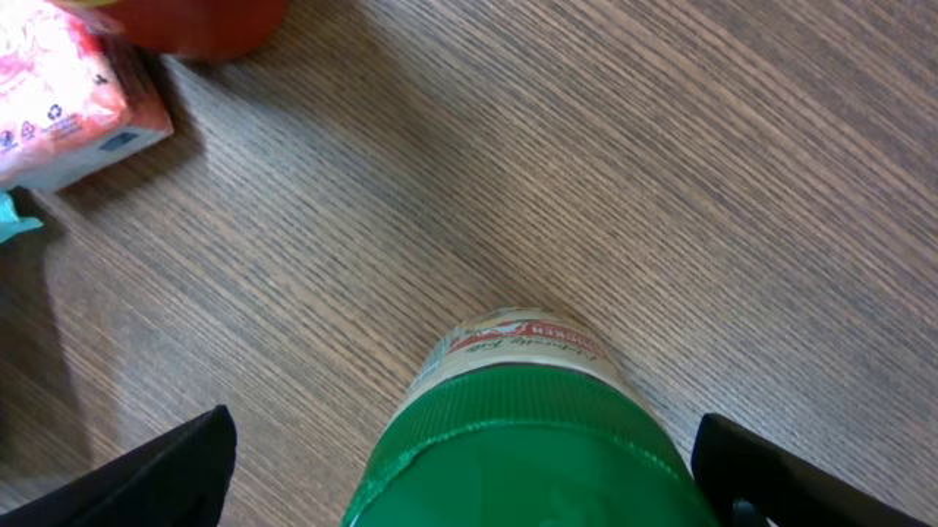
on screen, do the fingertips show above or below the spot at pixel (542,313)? below
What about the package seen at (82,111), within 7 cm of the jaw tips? nope
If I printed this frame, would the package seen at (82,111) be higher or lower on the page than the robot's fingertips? higher
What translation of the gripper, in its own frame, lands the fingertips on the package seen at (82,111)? left: 10.9 cm, up: 5.4 cm, forward: 6.7 cm
